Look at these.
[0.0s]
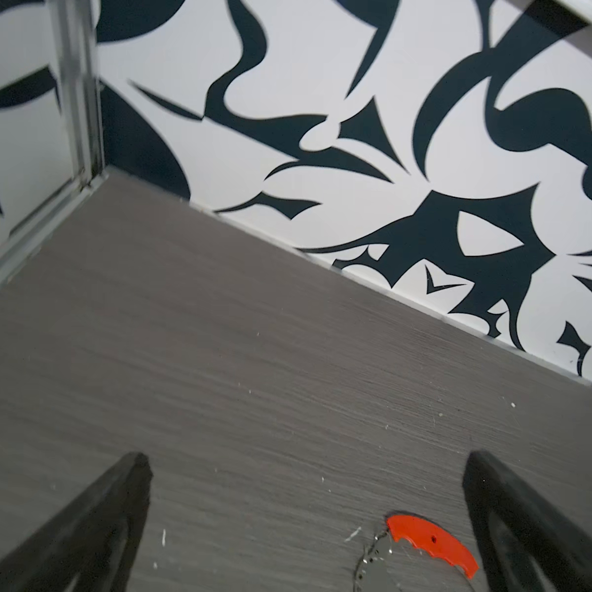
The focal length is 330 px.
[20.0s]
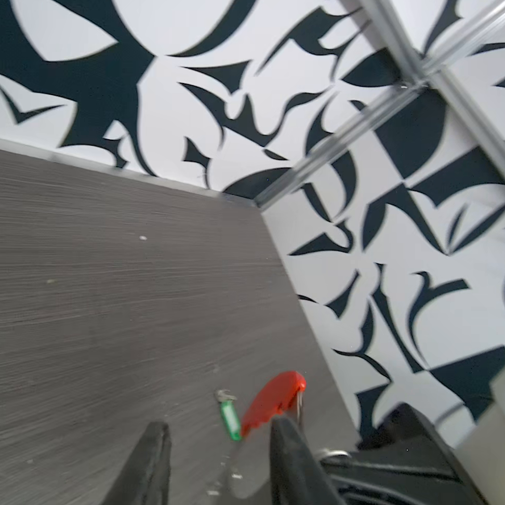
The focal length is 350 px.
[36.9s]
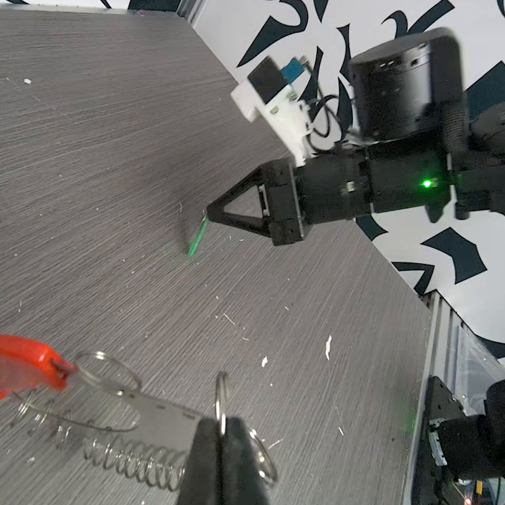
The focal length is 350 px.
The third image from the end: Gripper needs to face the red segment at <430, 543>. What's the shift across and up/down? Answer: Right by 14.4 centimeters; down by 31.9 centimeters.
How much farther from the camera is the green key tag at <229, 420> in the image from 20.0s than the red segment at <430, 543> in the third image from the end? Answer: 11.0 centimeters.
